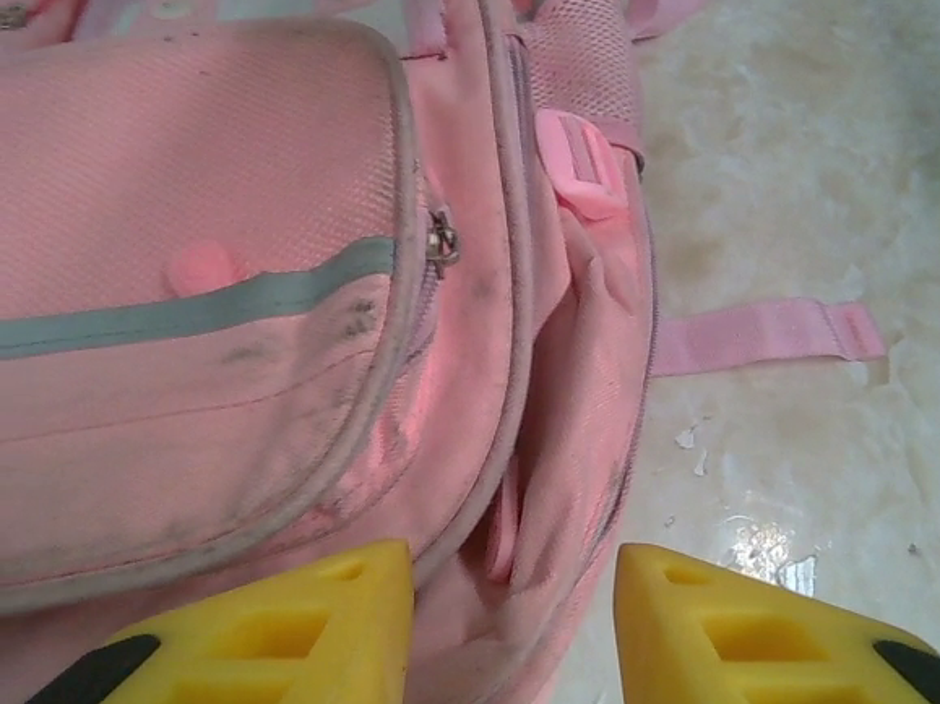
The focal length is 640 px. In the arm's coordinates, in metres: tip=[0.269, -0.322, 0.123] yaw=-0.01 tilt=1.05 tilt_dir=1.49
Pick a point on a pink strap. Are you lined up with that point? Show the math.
Pink strap: pixel (776, 328)
Where the gripper would land if it went straight down: (490, 621)
Error right in the image: about 0.121 m
Error up in the image: about 0.127 m
Image right, in the arm's axes = (cos(yaw), sin(yaw)) = (cos(-0.01), sin(-0.01)) = (1.000, -0.010)
Image up, in the arm's axes = (-sin(yaw), cos(yaw)) = (0.010, 1.000)
Move = error right * image right + error up * image up = 0.121 * (1.000, -0.010) + 0.127 * (0.010, 1.000) = (0.122, 0.126) m
New position = tip + move = (0.269, -0.322) + (0.122, 0.126) = (0.391, -0.196) m
Distance to move = sqrt(0.122^2 + 0.126^2) = 0.175 m
Lined up (within 0.02 m)? 0.175 >= 0.02, so no
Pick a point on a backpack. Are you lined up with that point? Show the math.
Backpack: pixel (327, 297)
Where the gripper would land if it went straight down: (490, 621)
Error right in the image: about -0.038 m
Error up in the image: about 0.058 m
Image right, in the arm's axes = (cos(yaw), sin(yaw)) = (cos(-0.01), sin(-0.01)) = (1.000, -0.010)
Image up, in the arm's axes = (-sin(yaw), cos(yaw)) = (0.010, 1.000)
Move = error right * image right + error up * image up = -0.038 * (1.000, -0.010) + 0.058 * (0.010, 1.000) = (-0.037, 0.058) m
New position = tip + move = (0.269, -0.322) + (-0.037, 0.058) = (0.232, -0.264) m
Distance to move = sqrt((-0.037)^2 + 0.058^2) = 0.069 m
Lined up (within 0.02 m)? 0.069 >= 0.02, so no
